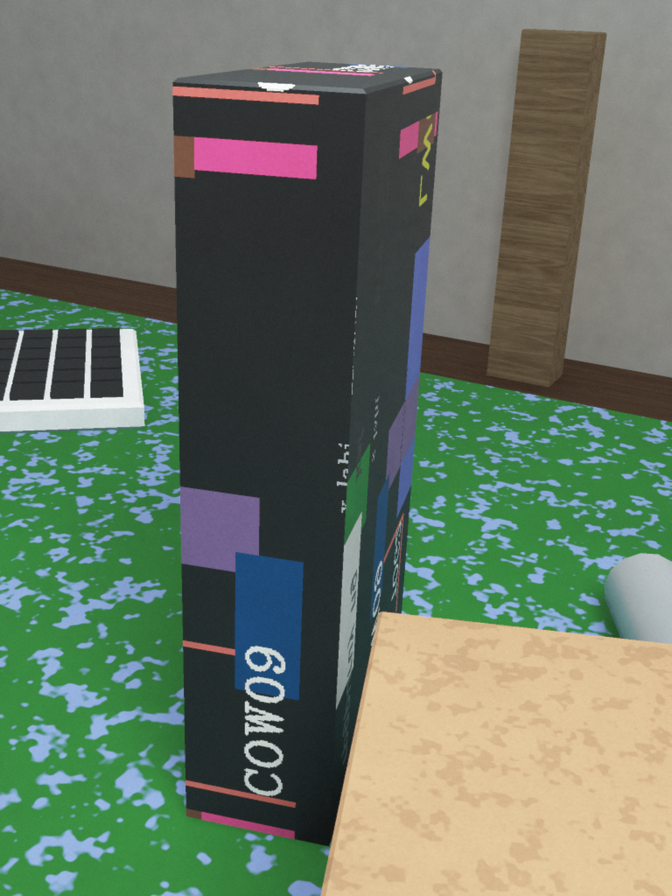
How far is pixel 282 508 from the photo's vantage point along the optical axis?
22.8 cm

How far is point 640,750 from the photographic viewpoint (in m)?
0.18

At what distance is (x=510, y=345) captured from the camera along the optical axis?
277.6cm

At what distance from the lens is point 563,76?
8.168ft

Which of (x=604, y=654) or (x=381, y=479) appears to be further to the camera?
(x=381, y=479)

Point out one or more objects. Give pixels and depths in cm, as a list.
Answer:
- box [294, 416]: 22.0 cm

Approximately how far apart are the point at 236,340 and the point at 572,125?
249.3 cm

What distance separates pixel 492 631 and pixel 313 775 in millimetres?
73

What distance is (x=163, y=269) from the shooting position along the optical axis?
141.14 inches

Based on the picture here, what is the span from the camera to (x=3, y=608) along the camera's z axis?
14.09 inches

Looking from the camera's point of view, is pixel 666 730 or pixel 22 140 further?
pixel 22 140

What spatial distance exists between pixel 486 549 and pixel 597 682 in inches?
8.63

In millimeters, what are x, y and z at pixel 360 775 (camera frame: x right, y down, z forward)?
(4, 52, 167)

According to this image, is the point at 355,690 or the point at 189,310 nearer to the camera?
the point at 189,310

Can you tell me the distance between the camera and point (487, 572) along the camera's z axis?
0.40m

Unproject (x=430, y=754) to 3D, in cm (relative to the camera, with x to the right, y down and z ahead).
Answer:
(1.6, 5.1, 17.2)

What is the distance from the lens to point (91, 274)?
371.9 cm
